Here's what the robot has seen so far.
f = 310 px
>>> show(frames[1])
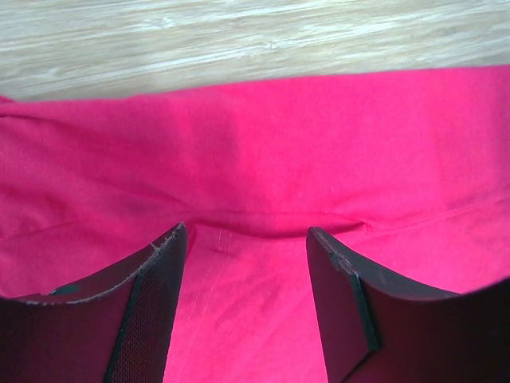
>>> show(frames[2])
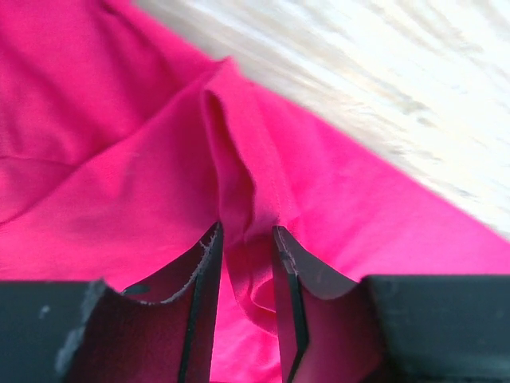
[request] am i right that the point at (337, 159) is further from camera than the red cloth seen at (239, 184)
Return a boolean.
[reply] True
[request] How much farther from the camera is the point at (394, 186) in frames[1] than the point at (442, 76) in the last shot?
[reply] 4.4 centimeters.
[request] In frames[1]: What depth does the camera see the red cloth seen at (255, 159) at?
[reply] 19.0 centimeters.
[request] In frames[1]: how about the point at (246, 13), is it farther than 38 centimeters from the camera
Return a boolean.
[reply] False
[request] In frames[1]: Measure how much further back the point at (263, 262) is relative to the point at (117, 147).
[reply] 3.1 centimeters.
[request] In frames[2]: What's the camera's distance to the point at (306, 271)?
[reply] 8.9 centimeters.
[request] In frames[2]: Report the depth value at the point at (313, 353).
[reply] 6.4 centimeters.
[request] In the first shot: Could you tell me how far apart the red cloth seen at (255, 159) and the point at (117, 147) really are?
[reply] 7.7 centimeters.
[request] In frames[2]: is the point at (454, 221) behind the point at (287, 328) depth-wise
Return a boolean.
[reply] True
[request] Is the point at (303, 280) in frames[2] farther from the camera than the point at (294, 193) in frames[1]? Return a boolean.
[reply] False
